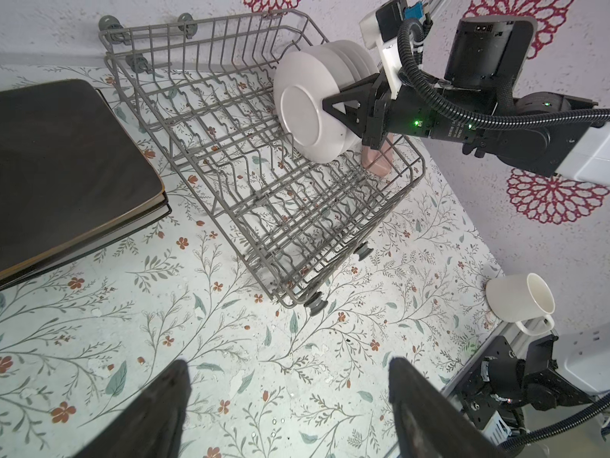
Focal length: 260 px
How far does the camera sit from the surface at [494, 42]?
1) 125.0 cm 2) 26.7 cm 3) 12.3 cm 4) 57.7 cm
2) 26.7 cm
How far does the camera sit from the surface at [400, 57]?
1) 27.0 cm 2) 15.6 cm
1) 27.0 cm
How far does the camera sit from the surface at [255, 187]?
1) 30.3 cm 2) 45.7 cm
2) 45.7 cm
